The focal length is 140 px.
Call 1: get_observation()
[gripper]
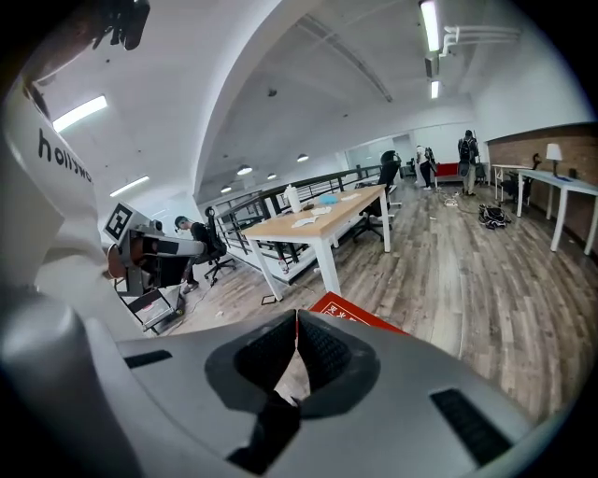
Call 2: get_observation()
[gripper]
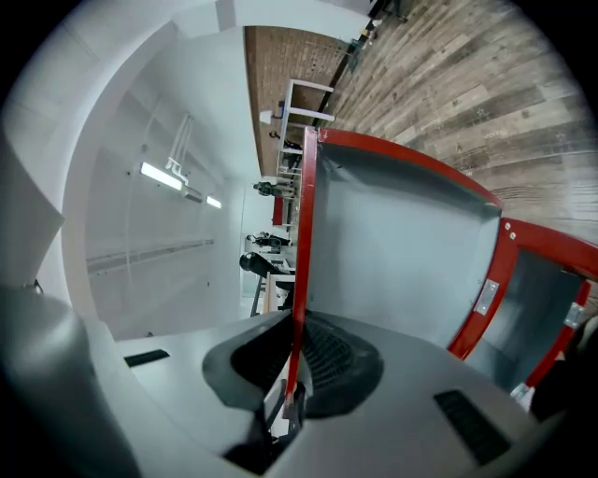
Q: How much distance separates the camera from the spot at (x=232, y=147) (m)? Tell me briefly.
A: About 3.40 m from the camera.
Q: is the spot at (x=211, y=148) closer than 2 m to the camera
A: Nope.
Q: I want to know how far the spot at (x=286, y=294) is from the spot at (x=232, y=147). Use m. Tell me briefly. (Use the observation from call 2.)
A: It comes to 4.17 m.
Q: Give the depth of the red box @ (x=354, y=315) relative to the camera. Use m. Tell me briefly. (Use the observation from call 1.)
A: Close to 0.38 m.
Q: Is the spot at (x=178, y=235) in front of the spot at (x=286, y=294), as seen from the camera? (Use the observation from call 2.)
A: Nope.
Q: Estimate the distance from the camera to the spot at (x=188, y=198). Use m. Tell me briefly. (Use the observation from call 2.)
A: Close to 2.90 m.
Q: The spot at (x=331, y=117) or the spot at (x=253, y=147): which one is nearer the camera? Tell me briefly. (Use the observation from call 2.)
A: Pretty sure it's the spot at (x=331, y=117).
